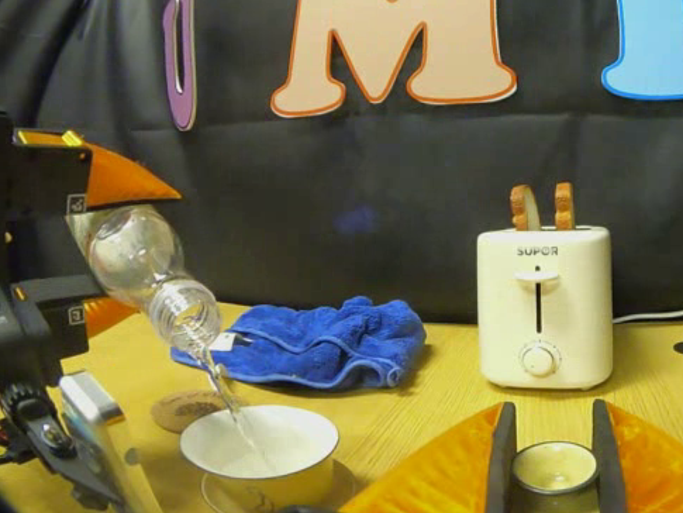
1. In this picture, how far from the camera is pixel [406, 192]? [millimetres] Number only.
667
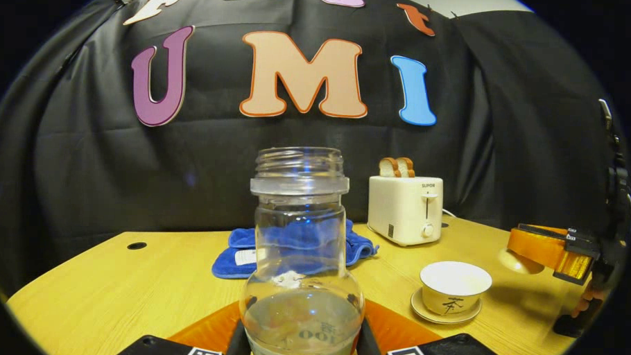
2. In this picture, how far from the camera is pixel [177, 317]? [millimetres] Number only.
168
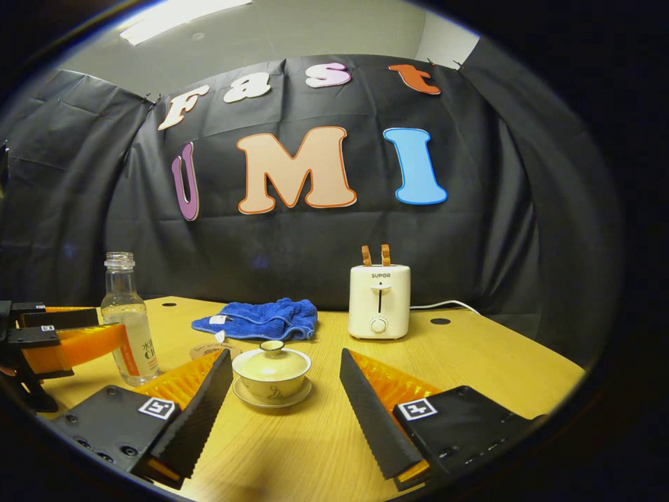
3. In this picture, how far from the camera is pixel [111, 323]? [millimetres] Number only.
153
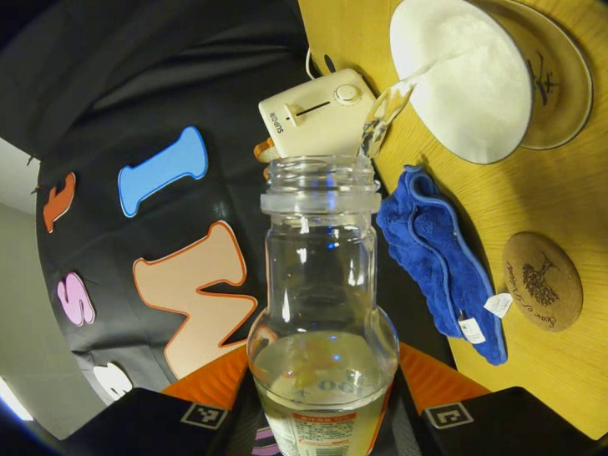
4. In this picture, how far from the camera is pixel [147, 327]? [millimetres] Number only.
507
